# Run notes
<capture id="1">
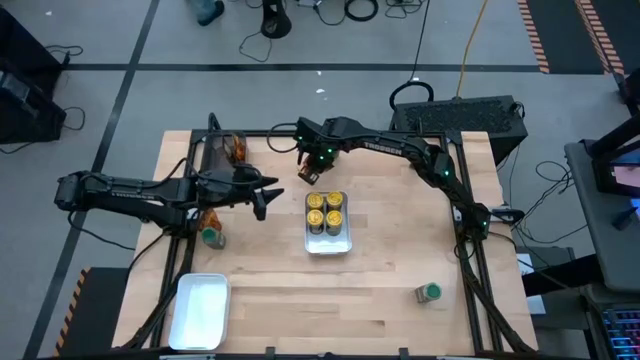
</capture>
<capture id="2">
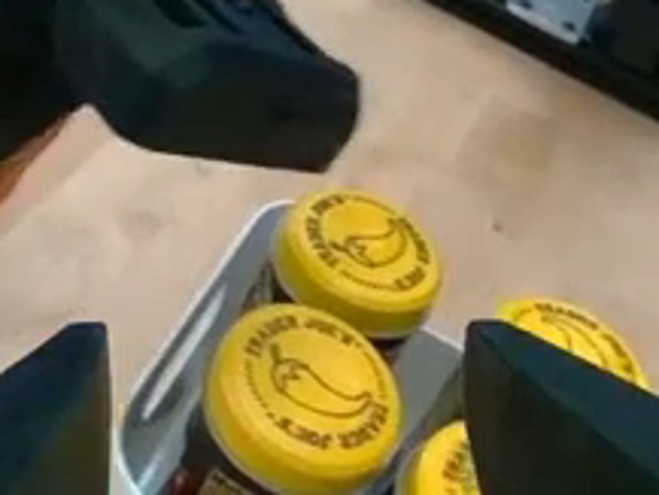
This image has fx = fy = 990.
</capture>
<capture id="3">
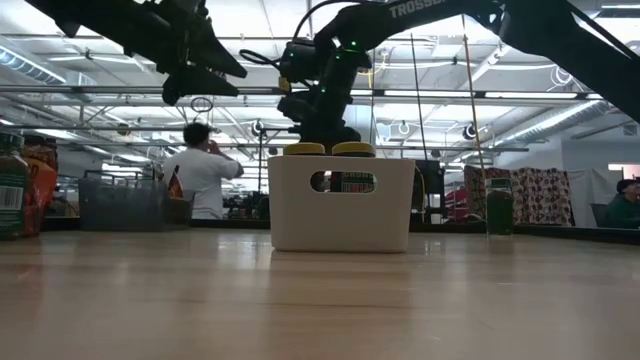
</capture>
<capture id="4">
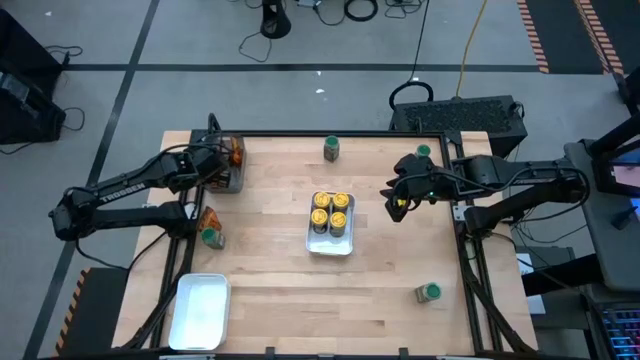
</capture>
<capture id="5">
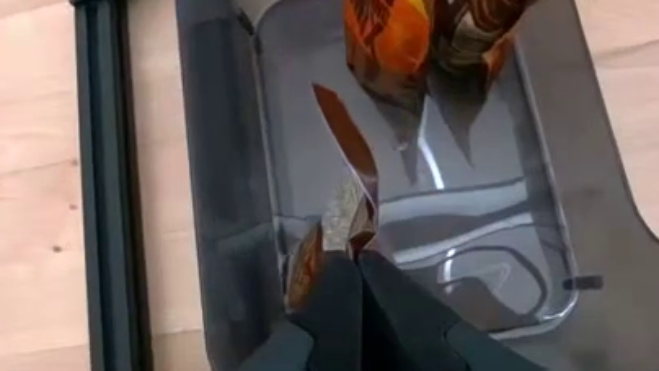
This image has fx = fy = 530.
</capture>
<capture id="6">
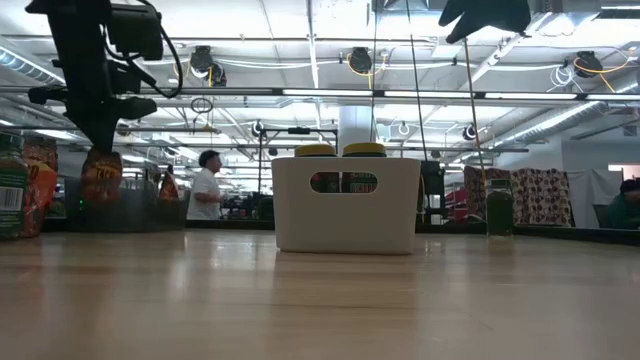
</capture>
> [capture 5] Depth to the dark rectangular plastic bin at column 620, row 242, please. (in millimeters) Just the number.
222
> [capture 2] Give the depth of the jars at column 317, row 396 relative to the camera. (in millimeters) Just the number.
237
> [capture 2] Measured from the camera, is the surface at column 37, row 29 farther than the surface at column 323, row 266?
Nope
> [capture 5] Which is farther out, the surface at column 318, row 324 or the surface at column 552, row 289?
surface at column 552, row 289
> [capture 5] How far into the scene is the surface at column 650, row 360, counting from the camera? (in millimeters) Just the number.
212
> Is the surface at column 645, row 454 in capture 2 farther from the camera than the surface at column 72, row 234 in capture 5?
Nope
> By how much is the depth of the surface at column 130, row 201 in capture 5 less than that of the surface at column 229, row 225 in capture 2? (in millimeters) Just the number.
191
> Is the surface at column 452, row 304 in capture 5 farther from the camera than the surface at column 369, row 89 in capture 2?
Nope
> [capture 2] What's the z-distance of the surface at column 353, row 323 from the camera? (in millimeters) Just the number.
273
